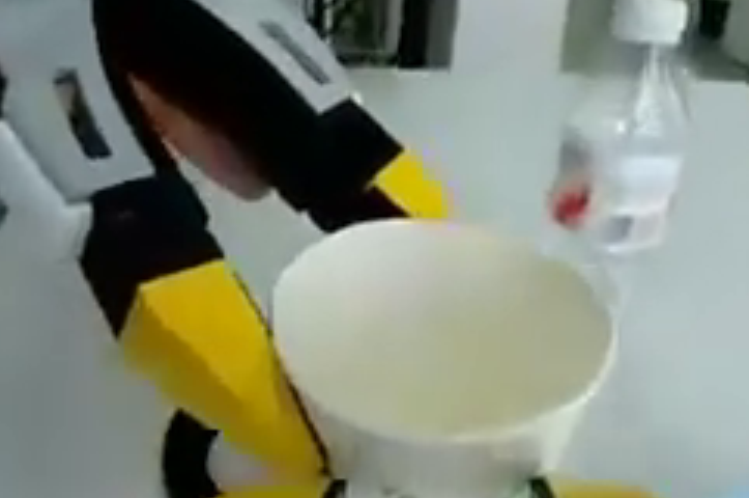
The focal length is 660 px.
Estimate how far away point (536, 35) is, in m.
2.13
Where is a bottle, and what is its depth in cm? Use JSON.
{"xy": [616, 182], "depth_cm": 28.1}
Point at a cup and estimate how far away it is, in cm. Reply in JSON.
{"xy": [442, 350], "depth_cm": 12.2}
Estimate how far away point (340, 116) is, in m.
0.17
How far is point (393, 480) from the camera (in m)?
0.11
